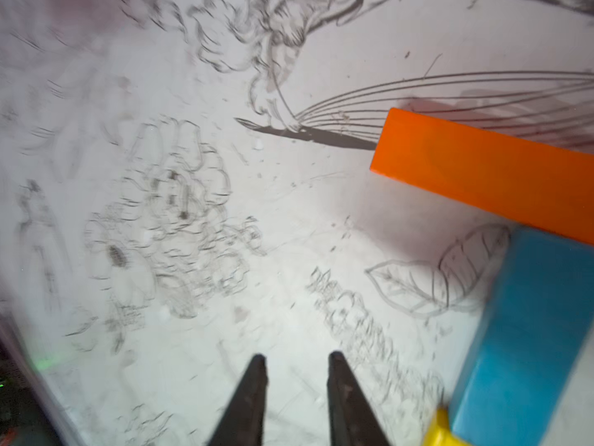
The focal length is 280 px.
### how far to strafe and how far to raise or lower to aim at the orange bar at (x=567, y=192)
Use cm. Return JSON. Use signs: + is left and up.
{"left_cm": -9.8, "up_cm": 4.8}

